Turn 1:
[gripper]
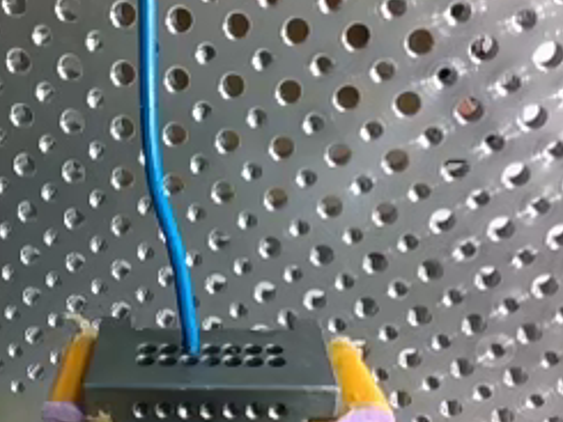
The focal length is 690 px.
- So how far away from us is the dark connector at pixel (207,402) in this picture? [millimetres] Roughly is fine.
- The dark connector at pixel (207,402) sits about 110 millimetres away.
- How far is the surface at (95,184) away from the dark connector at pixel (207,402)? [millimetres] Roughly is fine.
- About 164 millimetres, straight-line.
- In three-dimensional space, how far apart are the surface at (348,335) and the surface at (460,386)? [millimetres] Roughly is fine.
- I get 47 millimetres.
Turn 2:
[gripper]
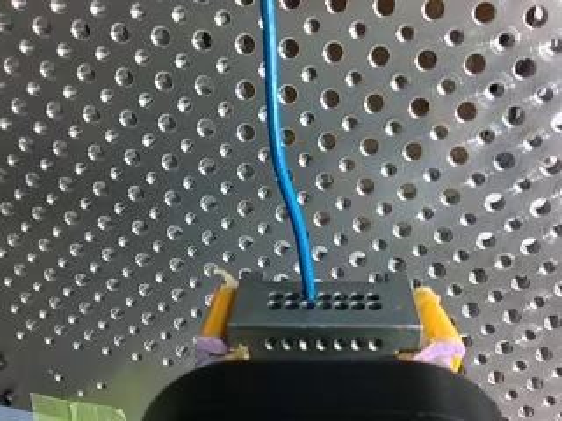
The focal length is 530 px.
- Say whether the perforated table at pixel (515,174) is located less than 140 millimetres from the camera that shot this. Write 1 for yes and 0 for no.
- 0
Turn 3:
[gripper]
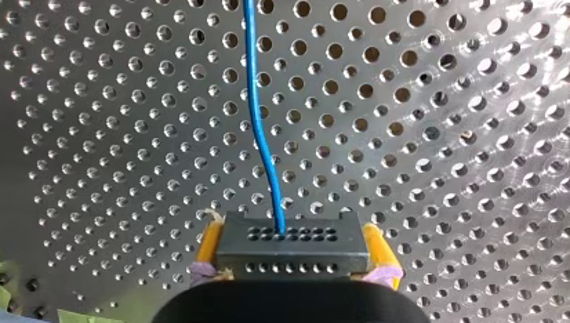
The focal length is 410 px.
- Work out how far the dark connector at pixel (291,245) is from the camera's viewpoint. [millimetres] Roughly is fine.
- It's about 113 millimetres away.
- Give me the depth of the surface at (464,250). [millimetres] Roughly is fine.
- That's 252 millimetres.
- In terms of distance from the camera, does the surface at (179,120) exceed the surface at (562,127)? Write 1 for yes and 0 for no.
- 1
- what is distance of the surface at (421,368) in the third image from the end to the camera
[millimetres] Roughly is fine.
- Its depth is about 271 millimetres.
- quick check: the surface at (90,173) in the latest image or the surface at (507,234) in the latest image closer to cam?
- It's the surface at (507,234) in the latest image.
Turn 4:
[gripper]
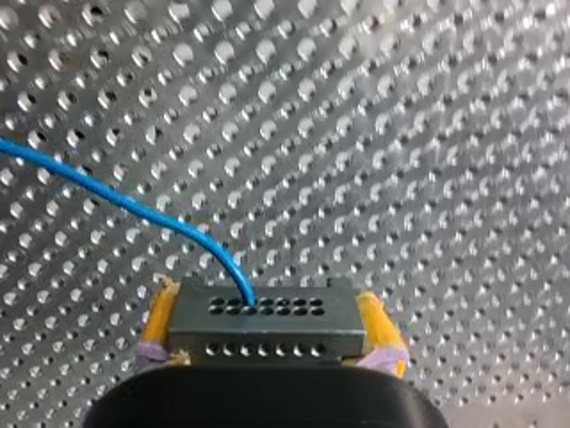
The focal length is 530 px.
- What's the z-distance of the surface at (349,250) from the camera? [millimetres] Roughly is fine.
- I'd estimate 304 millimetres.
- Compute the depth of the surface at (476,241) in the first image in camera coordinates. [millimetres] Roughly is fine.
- Depth: 250 millimetres.
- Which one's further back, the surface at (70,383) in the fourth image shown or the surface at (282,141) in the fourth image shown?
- The surface at (70,383) in the fourth image shown is further.
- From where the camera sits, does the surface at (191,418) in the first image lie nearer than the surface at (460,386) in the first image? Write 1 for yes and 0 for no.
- 1
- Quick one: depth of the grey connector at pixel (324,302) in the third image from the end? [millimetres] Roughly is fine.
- 116 millimetres, roughly.
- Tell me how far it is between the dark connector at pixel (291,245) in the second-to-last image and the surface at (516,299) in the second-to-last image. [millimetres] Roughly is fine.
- I get 213 millimetres.
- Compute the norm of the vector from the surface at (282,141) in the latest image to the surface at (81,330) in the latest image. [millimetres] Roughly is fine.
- About 169 millimetres.
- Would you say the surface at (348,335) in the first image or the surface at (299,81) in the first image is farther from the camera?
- The surface at (348,335) in the first image is deeper.
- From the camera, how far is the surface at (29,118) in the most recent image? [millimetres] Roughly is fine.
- Roughly 260 millimetres from the viewpoint.
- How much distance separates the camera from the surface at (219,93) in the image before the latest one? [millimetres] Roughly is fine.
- Approximately 245 millimetres.
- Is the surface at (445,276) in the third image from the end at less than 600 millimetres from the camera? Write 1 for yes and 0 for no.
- 1
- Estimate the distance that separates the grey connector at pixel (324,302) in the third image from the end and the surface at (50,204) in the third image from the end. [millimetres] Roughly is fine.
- Just about 223 millimetres.
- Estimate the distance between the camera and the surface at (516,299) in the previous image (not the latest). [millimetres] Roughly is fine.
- I'd estimate 257 millimetres.
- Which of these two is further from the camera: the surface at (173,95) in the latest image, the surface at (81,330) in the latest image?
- My answer is the surface at (81,330) in the latest image.
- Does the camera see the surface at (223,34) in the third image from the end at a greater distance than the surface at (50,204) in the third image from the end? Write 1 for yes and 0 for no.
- 0
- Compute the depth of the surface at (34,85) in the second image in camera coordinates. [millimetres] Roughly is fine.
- 269 millimetres, roughly.
